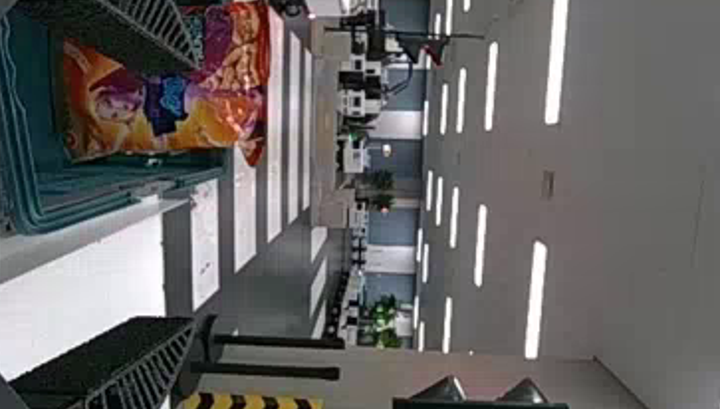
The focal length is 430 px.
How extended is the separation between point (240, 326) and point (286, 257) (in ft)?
5.560

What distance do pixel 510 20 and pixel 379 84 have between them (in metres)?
4.433

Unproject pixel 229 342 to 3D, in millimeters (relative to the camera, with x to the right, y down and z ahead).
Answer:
(-868, 914, 2859)

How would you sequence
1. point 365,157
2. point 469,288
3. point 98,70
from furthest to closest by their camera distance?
point 365,157 > point 469,288 > point 98,70

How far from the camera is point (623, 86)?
2.914m

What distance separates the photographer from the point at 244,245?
137.11 inches

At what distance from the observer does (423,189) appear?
43.847ft

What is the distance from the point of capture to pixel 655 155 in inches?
100.48

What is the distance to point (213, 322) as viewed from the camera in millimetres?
2833

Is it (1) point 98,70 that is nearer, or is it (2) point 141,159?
(1) point 98,70

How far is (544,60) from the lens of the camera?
433.5 cm

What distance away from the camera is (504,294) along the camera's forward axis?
536.0 centimetres

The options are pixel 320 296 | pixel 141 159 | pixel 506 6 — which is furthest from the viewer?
pixel 320 296

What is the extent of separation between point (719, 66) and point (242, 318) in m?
3.500

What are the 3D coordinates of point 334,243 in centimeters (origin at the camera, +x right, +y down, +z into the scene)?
(-61.8, 91.9, 1029.7)

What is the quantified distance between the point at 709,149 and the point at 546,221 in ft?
6.739

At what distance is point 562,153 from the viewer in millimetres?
3838

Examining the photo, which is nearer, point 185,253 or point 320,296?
point 185,253

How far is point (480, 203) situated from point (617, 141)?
3840 mm

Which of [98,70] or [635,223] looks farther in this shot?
[635,223]

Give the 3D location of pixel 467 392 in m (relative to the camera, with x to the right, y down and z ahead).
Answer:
(0.665, 1.167, 2.696)

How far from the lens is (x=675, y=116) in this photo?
2.396 meters

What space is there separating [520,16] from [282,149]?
3.279 m
